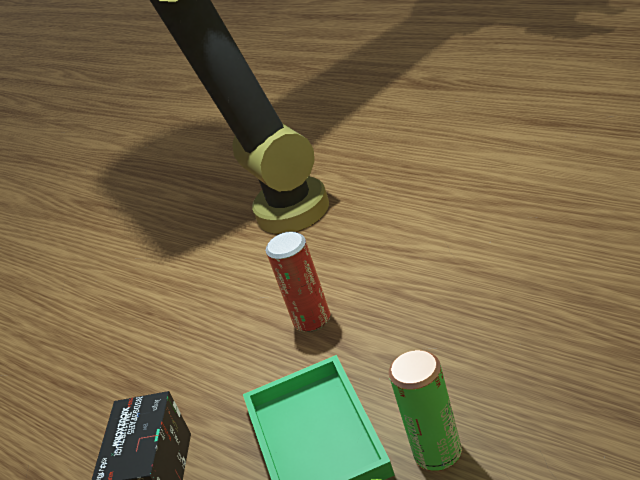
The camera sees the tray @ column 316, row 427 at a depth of 102.1cm.
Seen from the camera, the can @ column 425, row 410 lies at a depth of 87.1cm.
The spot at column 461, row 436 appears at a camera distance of 95.8cm.
